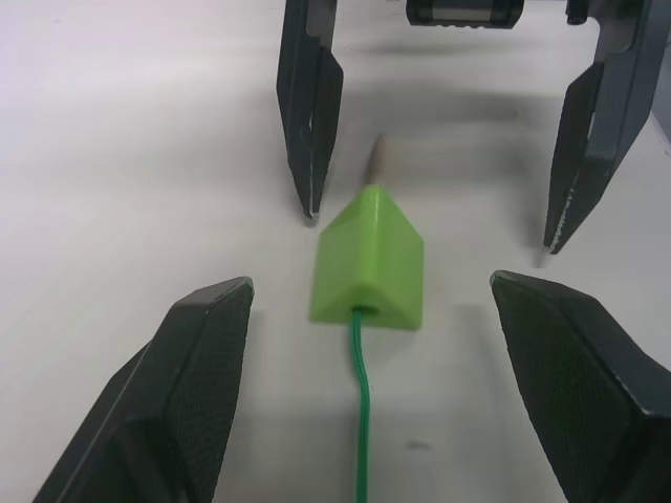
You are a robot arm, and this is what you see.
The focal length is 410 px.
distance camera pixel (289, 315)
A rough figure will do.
roughly 0.11 m

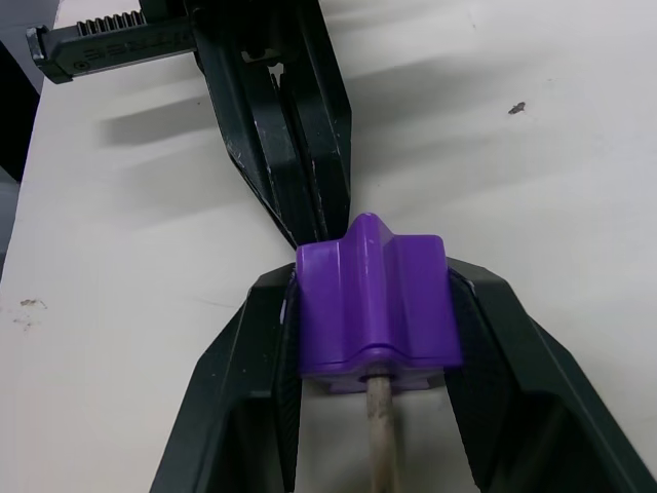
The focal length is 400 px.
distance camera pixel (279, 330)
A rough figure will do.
roughly 0.07 m

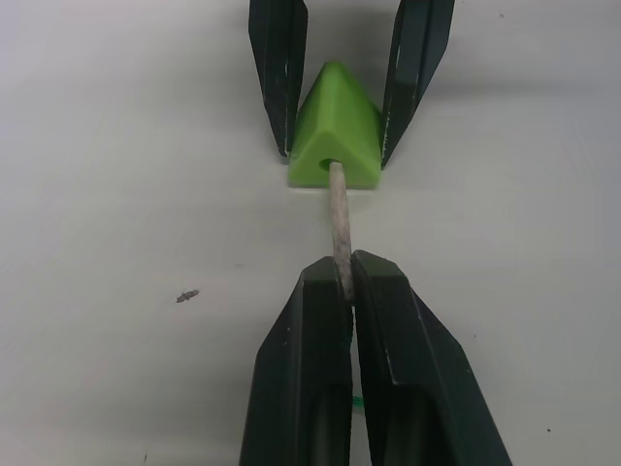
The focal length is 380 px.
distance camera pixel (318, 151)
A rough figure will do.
roughly 0.12 m

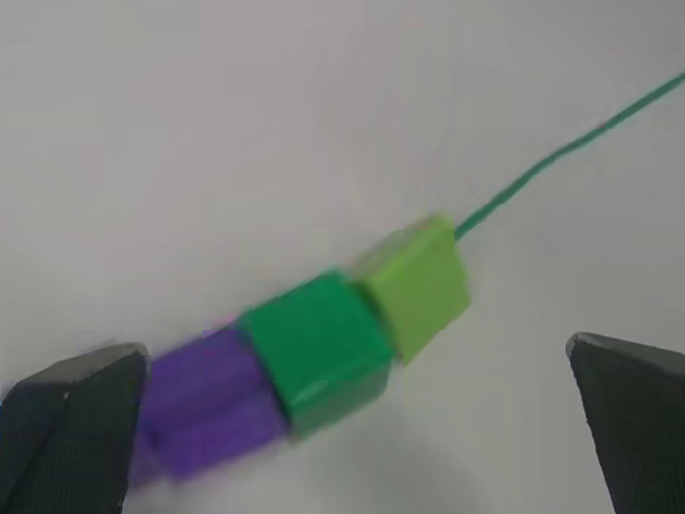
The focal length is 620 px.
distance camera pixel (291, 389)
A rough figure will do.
roughly 0.15 m

